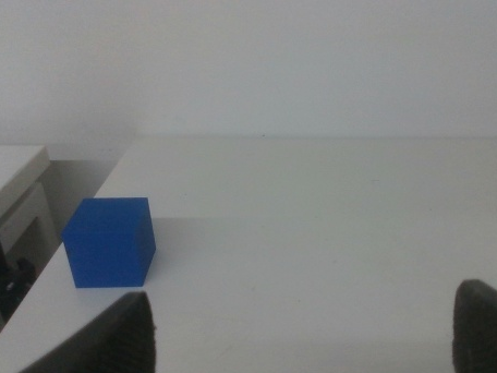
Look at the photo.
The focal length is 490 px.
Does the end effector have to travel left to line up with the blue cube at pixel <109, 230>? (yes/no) Yes.
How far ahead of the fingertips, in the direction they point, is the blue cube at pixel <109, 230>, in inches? Roughly 9.0 inches.
